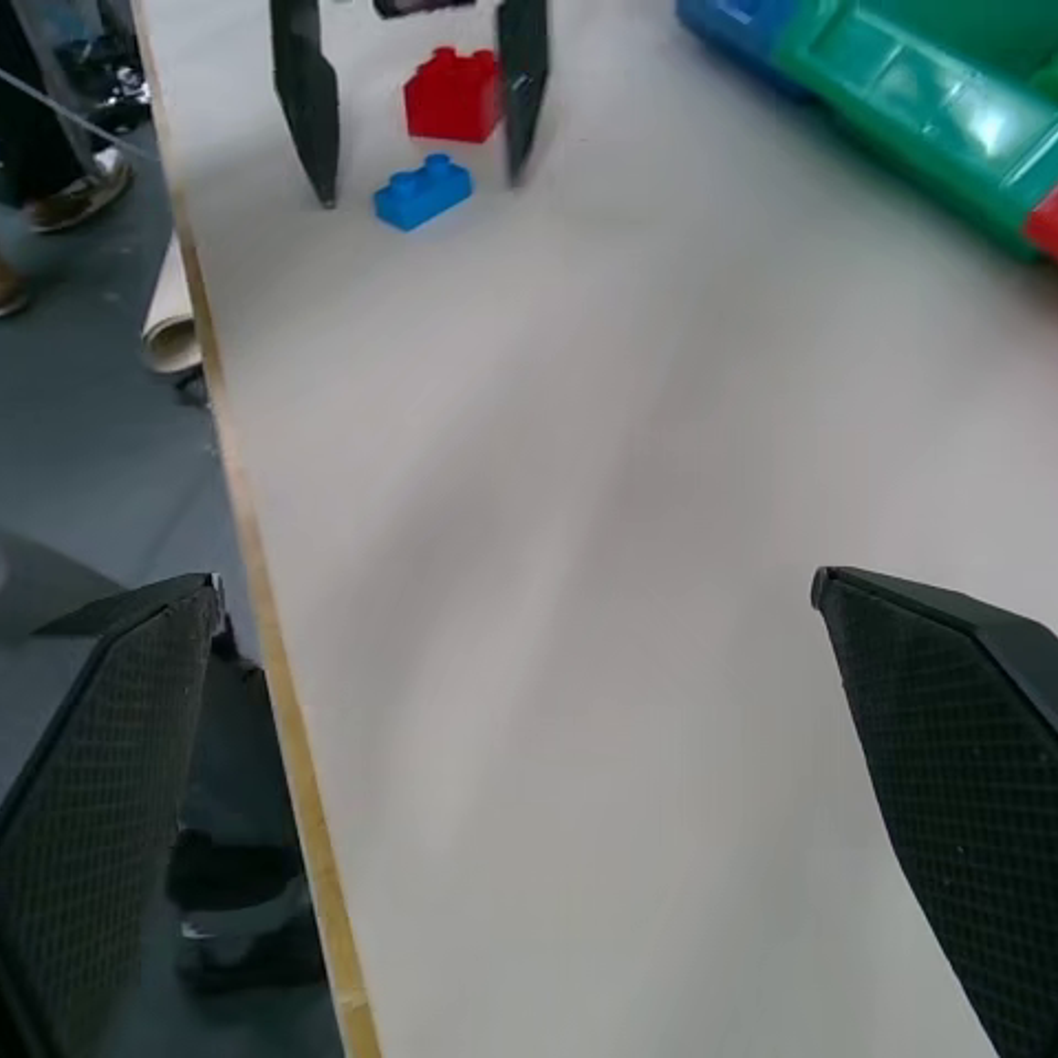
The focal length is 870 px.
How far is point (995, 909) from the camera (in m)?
0.07
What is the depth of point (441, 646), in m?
0.18
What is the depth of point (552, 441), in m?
0.21
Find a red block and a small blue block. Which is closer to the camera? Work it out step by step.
Red block: at (457, 89), depth: about 31.1 cm
Small blue block: at (428, 192), depth: about 28.1 cm
Compare the depths: 28.1 < 31.1
Closer to the camera: small blue block
